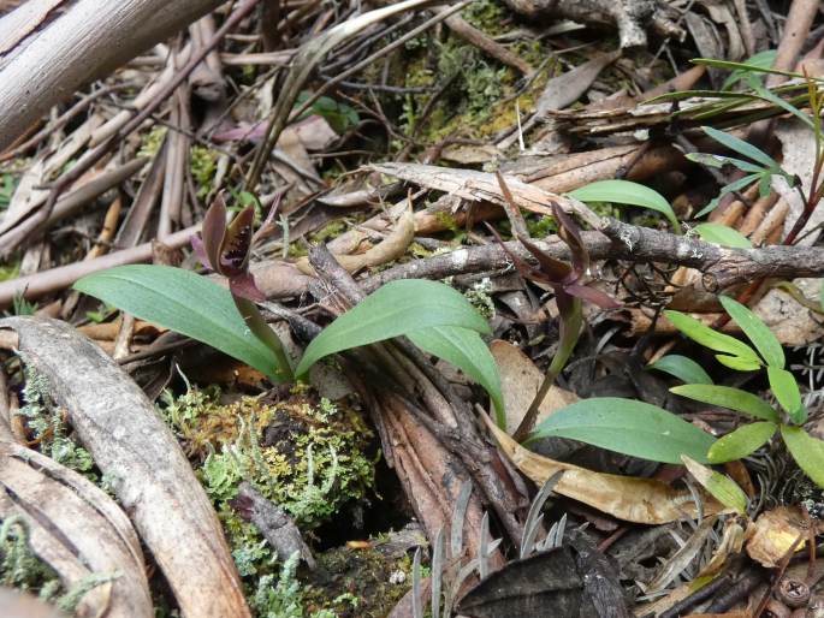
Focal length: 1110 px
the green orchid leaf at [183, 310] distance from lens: 325 millimeters
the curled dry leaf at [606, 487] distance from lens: 312 millimeters
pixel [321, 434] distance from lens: 323 millimeters
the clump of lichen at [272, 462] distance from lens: 316 millimeters
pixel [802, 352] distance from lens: 356 millimeters
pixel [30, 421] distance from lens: 316 millimeters
